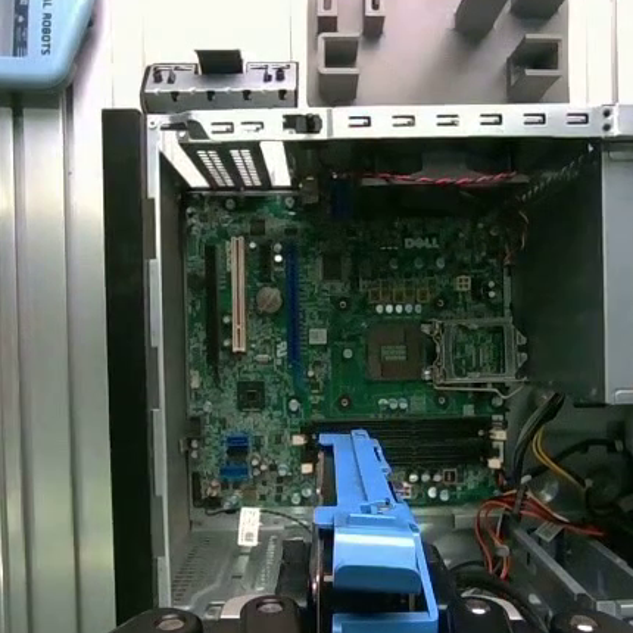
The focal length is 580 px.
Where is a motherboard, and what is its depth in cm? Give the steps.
Position in the image: (334, 320)
Edge pixels: (188, 351), (519, 348)
Size in pixels = √((519 - 188)² + (351 - 348)²) = 331 px
Actual size ≈ 24.7 cm
Depth = focal length · actual size / size in pixels = 580 · 24.7 / 331 = 43.3 cm
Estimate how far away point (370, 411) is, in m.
0.45
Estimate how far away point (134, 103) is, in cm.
46.0
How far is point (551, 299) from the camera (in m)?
0.38
